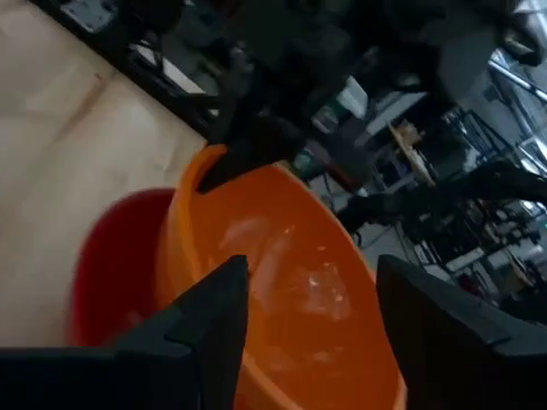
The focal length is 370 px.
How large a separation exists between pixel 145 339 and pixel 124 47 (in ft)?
2.191

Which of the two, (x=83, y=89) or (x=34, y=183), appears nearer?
(x=34, y=183)

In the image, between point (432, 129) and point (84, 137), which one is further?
point (432, 129)

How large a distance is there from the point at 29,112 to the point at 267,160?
32.7 centimetres

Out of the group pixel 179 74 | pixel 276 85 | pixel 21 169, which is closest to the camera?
pixel 276 85

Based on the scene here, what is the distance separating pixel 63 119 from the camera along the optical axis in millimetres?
464

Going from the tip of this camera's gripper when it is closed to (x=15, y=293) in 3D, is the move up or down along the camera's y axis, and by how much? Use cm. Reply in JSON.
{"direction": "down", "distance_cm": 5.2}

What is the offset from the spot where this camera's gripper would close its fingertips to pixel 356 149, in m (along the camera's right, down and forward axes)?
(0.041, -0.056, 0.133)

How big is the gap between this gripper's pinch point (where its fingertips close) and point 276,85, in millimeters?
187

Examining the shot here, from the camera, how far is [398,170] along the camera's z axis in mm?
5048

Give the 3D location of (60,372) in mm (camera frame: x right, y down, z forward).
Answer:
(-20, 16, 35)

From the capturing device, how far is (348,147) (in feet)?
0.794

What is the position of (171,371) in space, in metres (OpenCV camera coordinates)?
(-0.014, 0.022, 0.049)

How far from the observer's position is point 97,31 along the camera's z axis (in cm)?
60.2

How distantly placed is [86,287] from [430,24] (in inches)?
10.63

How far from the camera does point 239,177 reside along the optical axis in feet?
0.991

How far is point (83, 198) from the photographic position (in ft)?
1.360

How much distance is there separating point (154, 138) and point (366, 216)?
47.7cm

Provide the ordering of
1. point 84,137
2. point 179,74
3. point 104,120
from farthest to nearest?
point 179,74 → point 104,120 → point 84,137

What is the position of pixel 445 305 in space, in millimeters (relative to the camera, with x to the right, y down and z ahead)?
(34, 20, 72)

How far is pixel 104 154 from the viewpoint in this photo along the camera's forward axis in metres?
0.483

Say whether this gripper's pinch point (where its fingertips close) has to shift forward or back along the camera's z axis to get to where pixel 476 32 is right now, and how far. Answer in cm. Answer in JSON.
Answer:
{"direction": "forward", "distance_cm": 11.2}

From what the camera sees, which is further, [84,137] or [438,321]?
[84,137]

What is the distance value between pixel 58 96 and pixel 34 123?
0.247ft

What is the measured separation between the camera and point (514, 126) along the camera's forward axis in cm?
440.2

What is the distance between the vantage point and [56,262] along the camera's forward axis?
0.346 metres

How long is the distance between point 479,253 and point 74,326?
4425 mm
